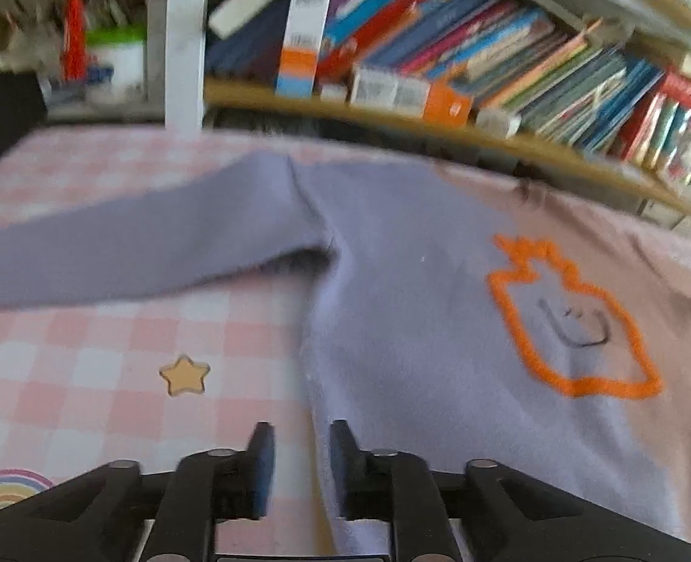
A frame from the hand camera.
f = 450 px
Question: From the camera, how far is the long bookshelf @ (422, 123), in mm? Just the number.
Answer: 505

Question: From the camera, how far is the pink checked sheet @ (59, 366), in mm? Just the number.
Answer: 196

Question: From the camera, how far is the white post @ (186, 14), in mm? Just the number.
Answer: 378

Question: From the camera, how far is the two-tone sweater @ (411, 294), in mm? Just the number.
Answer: 284

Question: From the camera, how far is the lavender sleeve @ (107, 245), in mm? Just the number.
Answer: 277

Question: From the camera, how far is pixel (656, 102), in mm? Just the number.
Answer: 536

